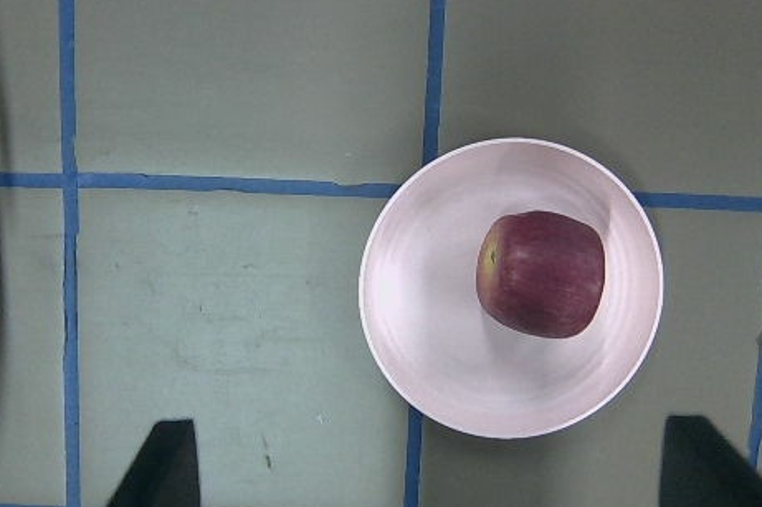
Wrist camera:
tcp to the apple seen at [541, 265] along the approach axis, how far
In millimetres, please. 283 mm
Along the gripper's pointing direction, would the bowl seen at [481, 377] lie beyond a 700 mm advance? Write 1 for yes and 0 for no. 0
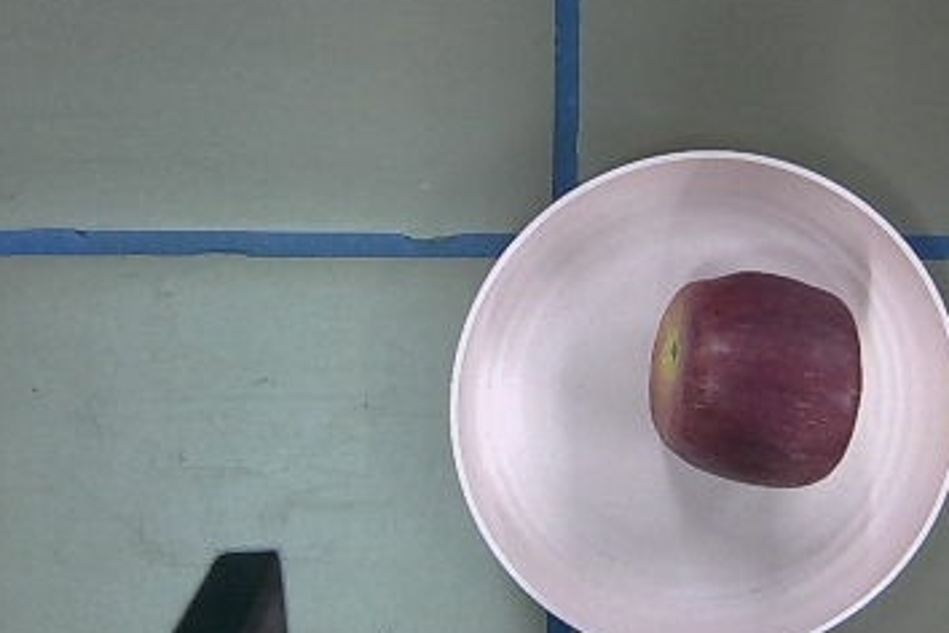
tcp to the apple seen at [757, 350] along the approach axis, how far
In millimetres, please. 260 mm
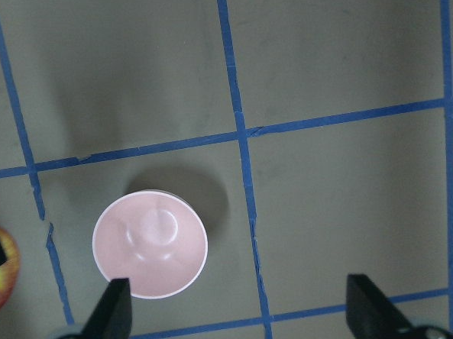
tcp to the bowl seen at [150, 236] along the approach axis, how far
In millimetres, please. 251 mm
